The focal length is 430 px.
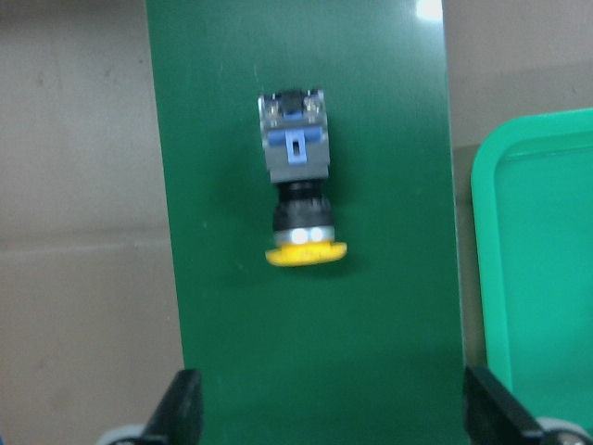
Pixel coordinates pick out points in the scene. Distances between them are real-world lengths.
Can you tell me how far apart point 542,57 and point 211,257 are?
0.822ft

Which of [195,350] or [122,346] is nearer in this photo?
[195,350]

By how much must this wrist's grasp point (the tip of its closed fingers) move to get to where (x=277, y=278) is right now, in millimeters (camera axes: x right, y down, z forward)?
(-24, -29, 63)

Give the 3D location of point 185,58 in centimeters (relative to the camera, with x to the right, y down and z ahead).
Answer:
(-5.8, -7.9, 21.2)

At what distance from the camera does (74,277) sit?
0.294 meters

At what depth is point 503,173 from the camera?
286mm

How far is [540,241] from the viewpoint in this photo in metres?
0.290

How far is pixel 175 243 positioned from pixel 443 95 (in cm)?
15.4

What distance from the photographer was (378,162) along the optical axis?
0.217 metres

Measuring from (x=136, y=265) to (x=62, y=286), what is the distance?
5.4cm

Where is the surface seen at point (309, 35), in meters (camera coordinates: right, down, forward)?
(0.003, -0.091, 0.211)

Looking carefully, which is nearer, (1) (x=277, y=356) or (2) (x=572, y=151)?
(1) (x=277, y=356)

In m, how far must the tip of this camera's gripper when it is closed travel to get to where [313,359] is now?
0.068

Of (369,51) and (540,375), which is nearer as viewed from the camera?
(369,51)

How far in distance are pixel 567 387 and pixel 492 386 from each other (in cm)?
22.5

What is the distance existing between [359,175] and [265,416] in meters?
0.137

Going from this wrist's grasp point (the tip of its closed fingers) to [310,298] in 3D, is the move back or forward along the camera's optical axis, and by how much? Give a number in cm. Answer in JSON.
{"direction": "forward", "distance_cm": 6.4}

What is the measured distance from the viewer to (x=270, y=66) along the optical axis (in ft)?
0.696

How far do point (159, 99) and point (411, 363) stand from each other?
0.616 feet

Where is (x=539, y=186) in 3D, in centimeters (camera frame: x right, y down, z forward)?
(15.9, -2.2, 28.7)

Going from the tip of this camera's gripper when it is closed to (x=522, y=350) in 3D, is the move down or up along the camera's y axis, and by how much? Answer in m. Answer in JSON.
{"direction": "down", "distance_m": 0.031}

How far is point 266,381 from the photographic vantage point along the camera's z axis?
0.227m

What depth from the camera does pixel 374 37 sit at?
0.211 metres

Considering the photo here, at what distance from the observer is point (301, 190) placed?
198 mm

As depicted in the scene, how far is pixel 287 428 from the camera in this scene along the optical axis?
229mm
